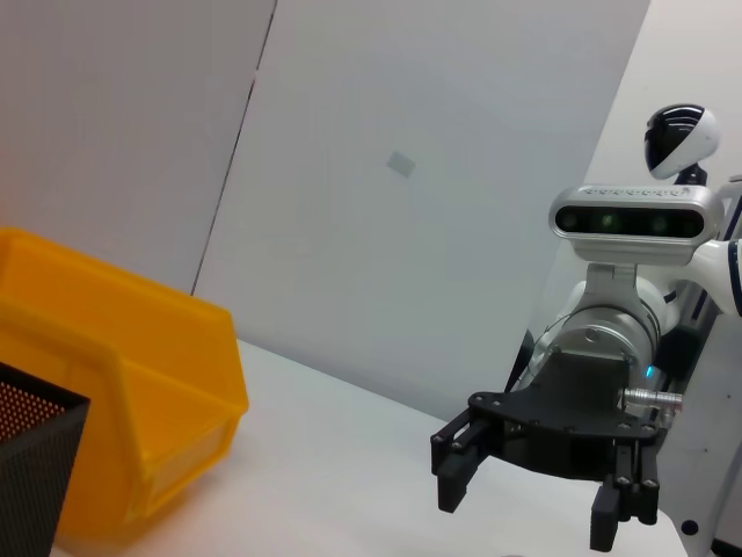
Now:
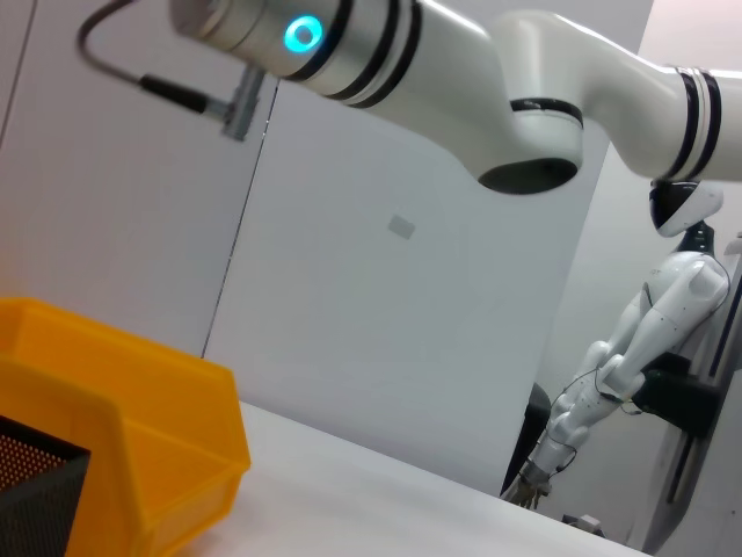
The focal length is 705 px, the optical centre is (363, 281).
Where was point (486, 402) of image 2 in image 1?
[479, 344]
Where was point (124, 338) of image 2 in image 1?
[118, 275]
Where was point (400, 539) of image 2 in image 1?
[393, 479]
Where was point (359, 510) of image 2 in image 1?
[353, 450]
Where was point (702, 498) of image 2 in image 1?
[676, 436]
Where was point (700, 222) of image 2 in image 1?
[694, 165]
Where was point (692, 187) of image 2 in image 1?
[689, 129]
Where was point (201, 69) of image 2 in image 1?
out of view
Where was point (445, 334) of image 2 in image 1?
[441, 276]
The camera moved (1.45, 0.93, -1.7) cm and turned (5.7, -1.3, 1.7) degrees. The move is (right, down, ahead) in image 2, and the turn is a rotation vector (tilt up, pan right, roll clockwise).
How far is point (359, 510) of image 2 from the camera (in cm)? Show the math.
In image 1: (353, 450)
Lens distortion: small
Without the rotation = (353, 450) rotated by (-5.7, 1.3, -1.7) degrees = (375, 526)
Disparity in x = 375 - 359 = 16 px
Pixels from centre = 375 - 363 = 12 px
Depth = (focal length · move right - pixels from centre · move ahead) / disparity = (705 · 1.45 - 12 · (-1.7)) / 16 = (1022.25 - (-20.4)) / 16 = 1042.65 / 16 = 65.2 cm
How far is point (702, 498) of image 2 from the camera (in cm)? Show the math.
In image 1: (676, 436)
Lens distortion: small
Without the rotation = (676, 436) rotated by (-5.7, 1.3, -1.7) degrees = (710, 503)
Disparity in x = 710 - 702 = 8 px, too small to triangulate
Depth by eye ≈ 192.9 cm
